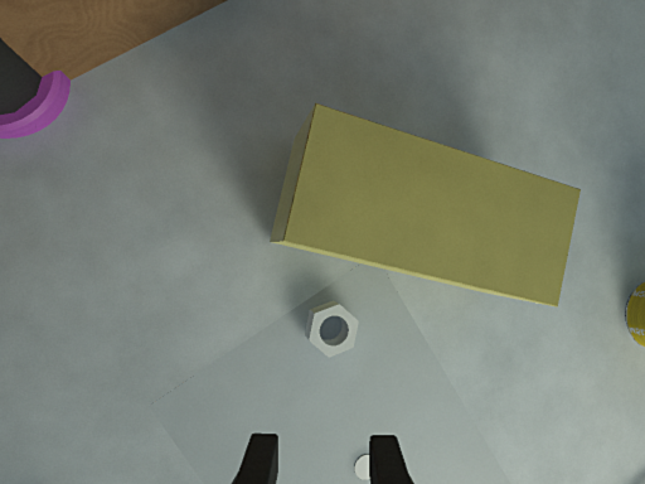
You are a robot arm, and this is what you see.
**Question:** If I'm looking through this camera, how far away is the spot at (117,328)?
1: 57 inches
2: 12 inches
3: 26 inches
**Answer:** 2

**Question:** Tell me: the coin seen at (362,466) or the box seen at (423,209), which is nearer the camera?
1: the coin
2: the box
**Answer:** 2

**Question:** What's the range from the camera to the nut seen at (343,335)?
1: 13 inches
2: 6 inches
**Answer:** 1

